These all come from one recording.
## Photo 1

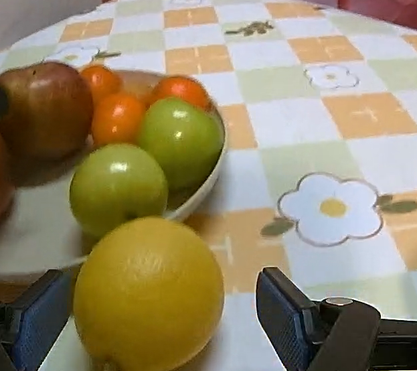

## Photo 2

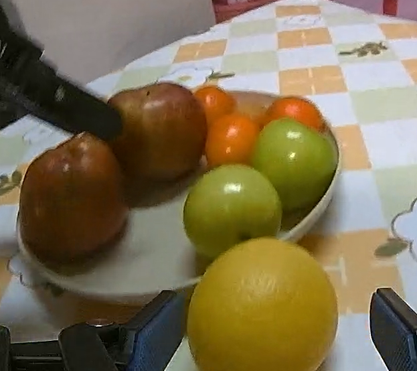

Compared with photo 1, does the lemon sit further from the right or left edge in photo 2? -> Left.
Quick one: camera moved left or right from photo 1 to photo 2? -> Left.
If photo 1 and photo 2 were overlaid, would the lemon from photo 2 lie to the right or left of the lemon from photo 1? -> Right.
